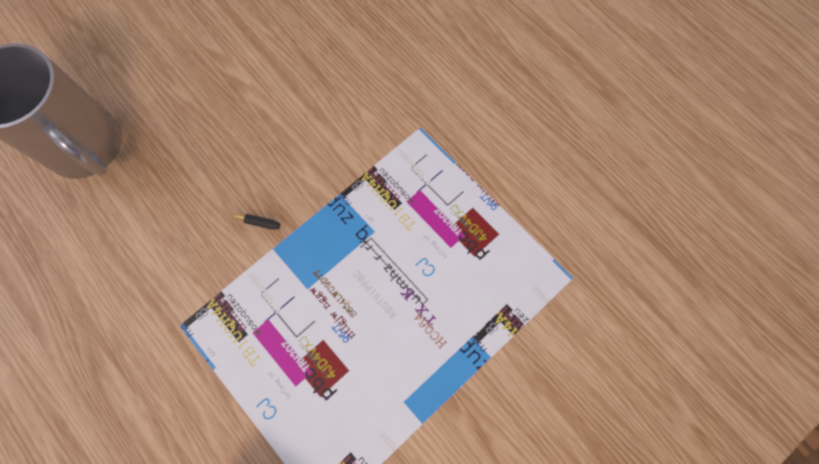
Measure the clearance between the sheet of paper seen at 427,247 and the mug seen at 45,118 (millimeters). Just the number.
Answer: 150
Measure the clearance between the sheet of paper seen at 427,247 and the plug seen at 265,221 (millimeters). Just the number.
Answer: 10
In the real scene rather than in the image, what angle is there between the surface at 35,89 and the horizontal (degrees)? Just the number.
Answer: 90
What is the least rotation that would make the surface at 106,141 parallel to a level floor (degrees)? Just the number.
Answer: 90
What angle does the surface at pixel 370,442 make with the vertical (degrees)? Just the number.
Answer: 90
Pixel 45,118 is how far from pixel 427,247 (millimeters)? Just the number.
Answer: 342
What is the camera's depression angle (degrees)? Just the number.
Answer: 73
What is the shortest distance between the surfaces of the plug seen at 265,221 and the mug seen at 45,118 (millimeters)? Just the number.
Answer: 119
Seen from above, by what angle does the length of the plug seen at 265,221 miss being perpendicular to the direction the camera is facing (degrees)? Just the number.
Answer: 13
